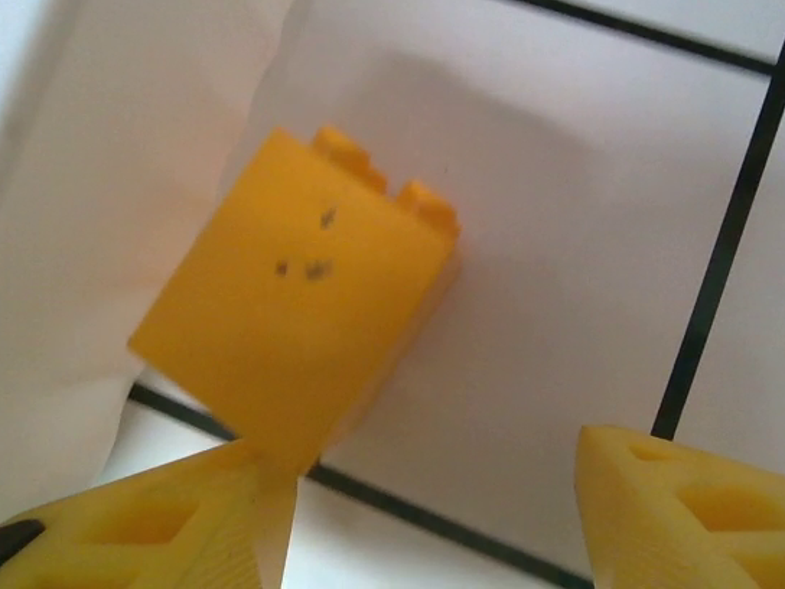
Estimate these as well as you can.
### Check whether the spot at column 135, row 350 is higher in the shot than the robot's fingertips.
yes

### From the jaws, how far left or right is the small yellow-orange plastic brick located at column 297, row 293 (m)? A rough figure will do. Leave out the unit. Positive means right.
-0.02

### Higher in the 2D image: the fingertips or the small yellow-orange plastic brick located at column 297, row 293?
the small yellow-orange plastic brick located at column 297, row 293

